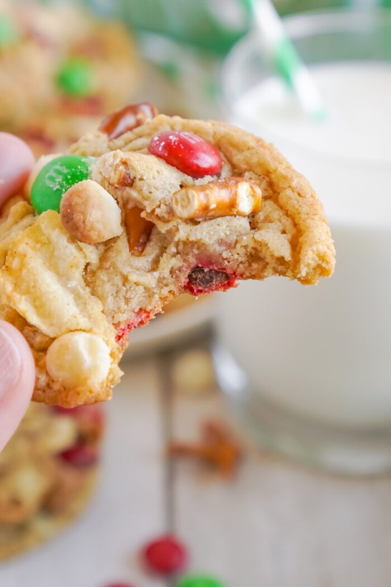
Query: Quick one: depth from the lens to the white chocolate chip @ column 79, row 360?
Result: approx. 19.0 cm
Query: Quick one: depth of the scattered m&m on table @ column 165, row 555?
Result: approx. 30.1 cm
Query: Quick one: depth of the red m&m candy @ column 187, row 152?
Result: approx. 20.2 cm
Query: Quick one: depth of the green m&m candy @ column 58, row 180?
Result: approx. 20.2 cm
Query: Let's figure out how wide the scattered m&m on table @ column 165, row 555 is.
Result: approx. 1.2 cm
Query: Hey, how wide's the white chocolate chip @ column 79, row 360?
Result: approx. 1.1 cm
